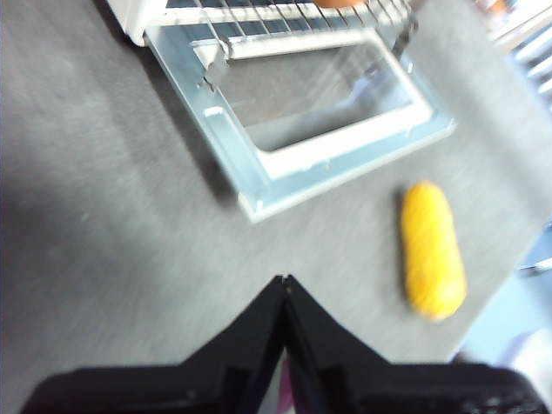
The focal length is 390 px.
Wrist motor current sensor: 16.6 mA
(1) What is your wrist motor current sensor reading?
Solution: 16.6 mA
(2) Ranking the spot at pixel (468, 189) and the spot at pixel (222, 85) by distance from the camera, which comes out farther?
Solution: spot at pixel (468, 189)
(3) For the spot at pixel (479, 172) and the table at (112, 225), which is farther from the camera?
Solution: spot at pixel (479, 172)
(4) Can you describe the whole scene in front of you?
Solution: I'm looking down at a grey surface with a small oven-like appliance at the top, its windowed door hanging open and a wire rack showing above it. A yellow, elongated object lies to the right, and the background there is blurry. My dark gripper is visible at the bottom.
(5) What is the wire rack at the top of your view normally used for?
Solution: Holding food while it cooks
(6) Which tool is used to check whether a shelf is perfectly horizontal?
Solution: A spirit level
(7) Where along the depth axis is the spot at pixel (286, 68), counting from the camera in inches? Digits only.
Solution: 16
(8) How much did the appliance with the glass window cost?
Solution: I can't tell its price from what I see.
